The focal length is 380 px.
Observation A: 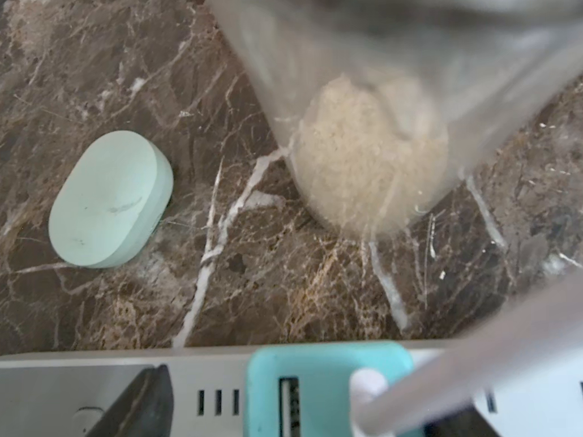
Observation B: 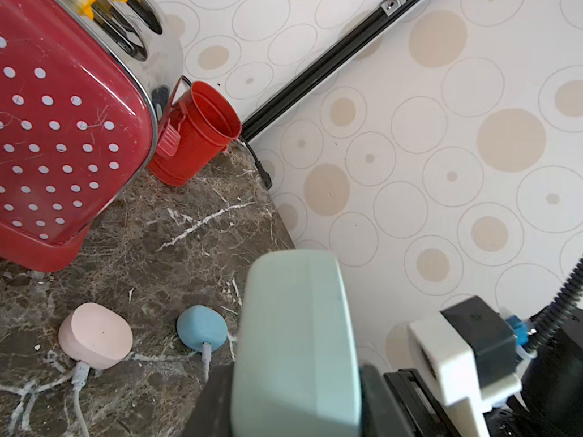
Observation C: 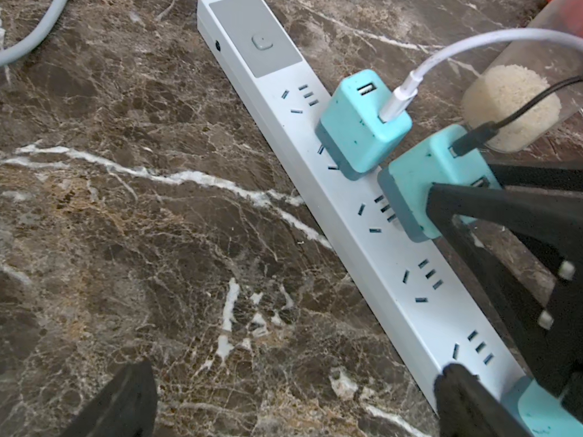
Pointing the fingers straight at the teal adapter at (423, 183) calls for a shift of 6.2 cm to the right and 0.2 cm up.
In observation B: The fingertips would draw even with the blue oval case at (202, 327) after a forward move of 23.8 cm.
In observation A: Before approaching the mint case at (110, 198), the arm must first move 7.8 cm to the left and 0.3 cm up.
